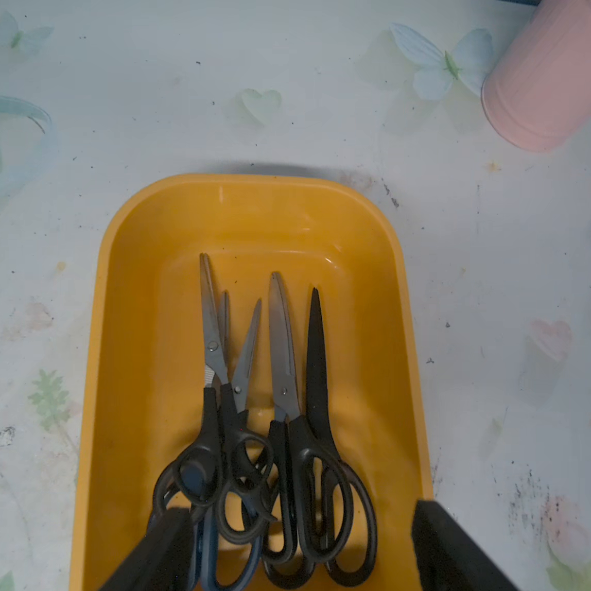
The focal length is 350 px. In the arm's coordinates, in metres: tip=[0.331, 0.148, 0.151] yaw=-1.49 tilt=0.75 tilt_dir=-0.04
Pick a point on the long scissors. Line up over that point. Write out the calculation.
Long scissors: pixel (294, 438)
Going straight down, the gripper lands at: (274, 471)
Error right in the picture ≈ 0.012 m
Error up in the picture ≈ 0.016 m
Picture right, in the arm's axes = (cos(yaw), sin(yaw)) = (cos(-1.49), sin(-1.49)) = (0.081, -0.997)
Picture up, in the arm's axes = (-sin(yaw), cos(yaw)) = (0.997, 0.081)
Move = error right * picture right + error up * picture up = 0.012 * (0.081, -0.997) + 0.016 * (0.997, 0.081) = (0.017, -0.011) m
Goal = tip + move = (0.331, 0.148) + (0.017, -0.011) = (0.348, 0.137) m
Length of the move = sqrt(0.017^2 + (-0.011)^2) = 0.02025 m
Lined up before the move (within 0.02 m)? 0.02025 >= 0.02, so no
